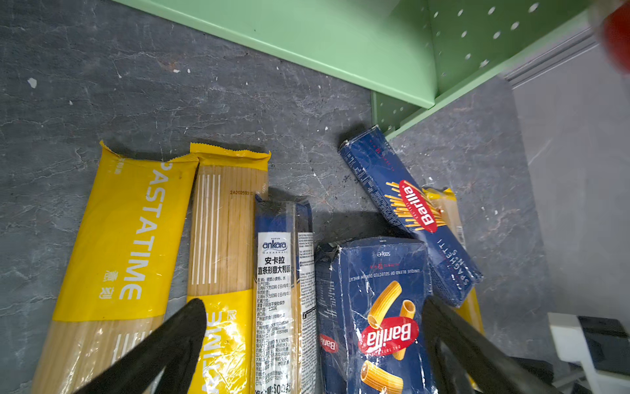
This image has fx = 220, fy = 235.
Projected onto the approach axis, the distance from the fingertips to the Ankara pack near <276, 273> comes to 11.2 cm.
From the fingertips, the distance to the Barilla spaghetti box near <409, 210> comes to 26.3 cm.
Compared with the fingertips, the Ankara pack near <276, 273> sits off to the side by 4.1 cm left.
